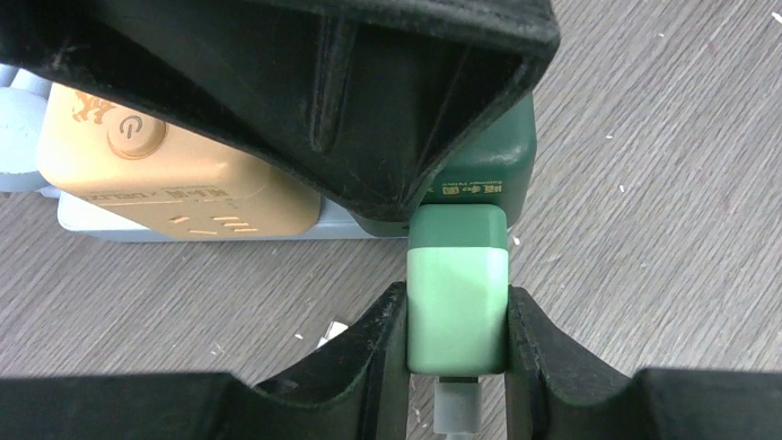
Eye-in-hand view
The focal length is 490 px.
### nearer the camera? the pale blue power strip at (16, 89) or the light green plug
light green plug

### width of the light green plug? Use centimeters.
2.6

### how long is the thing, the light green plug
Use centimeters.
4.4

